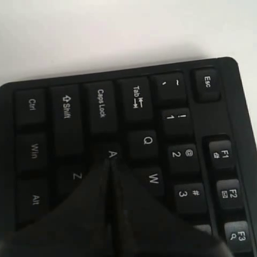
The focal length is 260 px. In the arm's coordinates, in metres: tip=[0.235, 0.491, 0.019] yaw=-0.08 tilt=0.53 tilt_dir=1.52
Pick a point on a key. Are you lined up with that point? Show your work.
Key: pixel (112, 152)
Spot straight below the gripper: (109, 186)
Gap right in the image: about 0.002 m
Gap up in the image: about 0.018 m
Image right, in the arm's axes = (cos(yaw), sin(yaw)) = (cos(-0.08), sin(-0.08)) = (0.997, -0.080)
Image up, in the arm's axes = (-sin(yaw), cos(yaw)) = (0.080, 0.997)
Move = gap right * image right + gap up * image up = 0.002 * (0.997, -0.080) + 0.018 * (0.080, 0.997) = (0.003, 0.018) m
Target = tip + move = (0.235, 0.491) + (0.003, 0.018) = (0.238, 0.509) m
Length of the move = sqrt(0.003^2 + 0.018^2) = 0.018 m
Lined up (within 0.02 m)? 0.018 < 0.02, so yes
